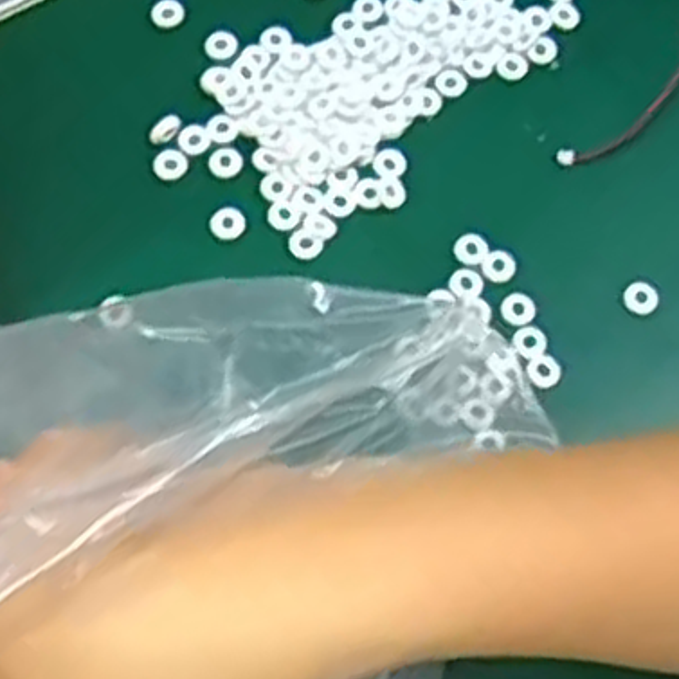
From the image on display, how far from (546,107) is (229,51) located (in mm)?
111

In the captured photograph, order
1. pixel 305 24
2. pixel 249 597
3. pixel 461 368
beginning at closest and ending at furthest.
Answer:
pixel 249 597, pixel 461 368, pixel 305 24

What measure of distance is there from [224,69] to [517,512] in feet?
0.702

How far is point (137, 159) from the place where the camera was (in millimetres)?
424

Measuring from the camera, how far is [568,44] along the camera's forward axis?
441 millimetres

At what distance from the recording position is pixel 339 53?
431mm

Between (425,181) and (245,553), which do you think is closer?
(245,553)

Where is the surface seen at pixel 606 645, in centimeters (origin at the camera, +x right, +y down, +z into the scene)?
(6.2, 7.1, 29.6)

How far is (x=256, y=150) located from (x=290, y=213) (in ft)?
0.083

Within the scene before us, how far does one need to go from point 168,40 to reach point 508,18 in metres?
0.120

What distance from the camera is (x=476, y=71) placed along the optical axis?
1.428 feet

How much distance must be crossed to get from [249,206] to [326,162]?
29 millimetres

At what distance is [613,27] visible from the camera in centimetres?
44.7

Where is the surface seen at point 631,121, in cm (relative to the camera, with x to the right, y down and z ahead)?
(10.1, -7.6, 43.4)

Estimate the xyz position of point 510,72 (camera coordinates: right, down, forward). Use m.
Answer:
(0.060, -0.093, 0.436)

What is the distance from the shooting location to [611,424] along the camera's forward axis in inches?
15.68

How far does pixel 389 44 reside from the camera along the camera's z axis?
432 mm

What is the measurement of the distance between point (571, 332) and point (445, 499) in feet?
0.460

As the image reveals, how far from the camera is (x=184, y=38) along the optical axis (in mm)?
439

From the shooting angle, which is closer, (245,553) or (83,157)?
(245,553)

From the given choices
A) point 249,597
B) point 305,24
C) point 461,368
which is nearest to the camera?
point 249,597

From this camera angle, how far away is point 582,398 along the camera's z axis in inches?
15.76
